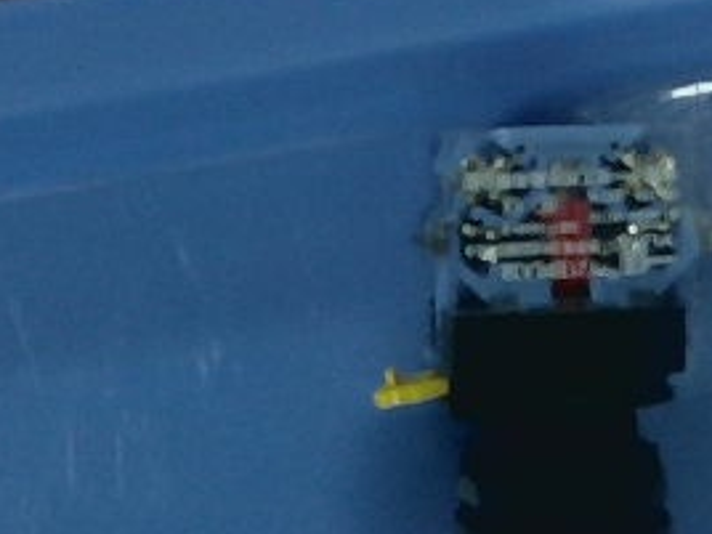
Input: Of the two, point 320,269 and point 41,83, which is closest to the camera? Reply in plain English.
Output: It looks like point 41,83 is nearer.
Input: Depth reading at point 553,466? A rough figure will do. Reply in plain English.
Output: 0.16 metres from the camera.
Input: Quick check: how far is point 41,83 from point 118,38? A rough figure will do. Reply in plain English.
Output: Around 0.01 metres.
